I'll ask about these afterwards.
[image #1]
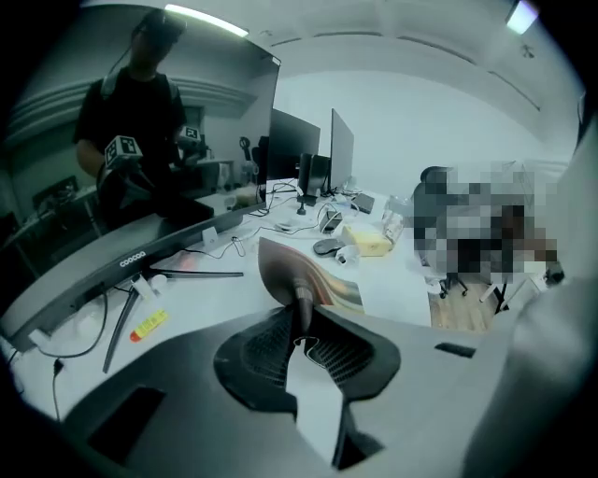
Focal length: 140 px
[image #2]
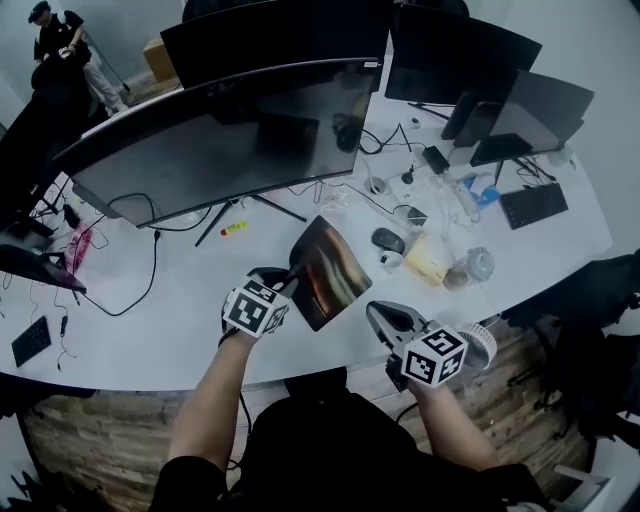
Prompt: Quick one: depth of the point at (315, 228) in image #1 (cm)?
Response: ~51.5cm.

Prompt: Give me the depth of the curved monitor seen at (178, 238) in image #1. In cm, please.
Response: ~20.1cm.

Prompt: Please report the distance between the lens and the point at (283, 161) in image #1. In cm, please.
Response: ~74.2cm.

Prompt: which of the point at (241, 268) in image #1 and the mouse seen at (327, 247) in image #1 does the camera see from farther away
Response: The mouse seen at (327, 247) in image #1.

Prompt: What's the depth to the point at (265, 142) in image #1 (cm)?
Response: ~28.0cm.

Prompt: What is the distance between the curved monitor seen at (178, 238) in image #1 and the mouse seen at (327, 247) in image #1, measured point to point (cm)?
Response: ~33.3cm.

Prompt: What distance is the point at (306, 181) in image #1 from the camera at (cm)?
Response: ~73.6cm.

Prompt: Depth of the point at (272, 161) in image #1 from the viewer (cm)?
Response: ~68.0cm.

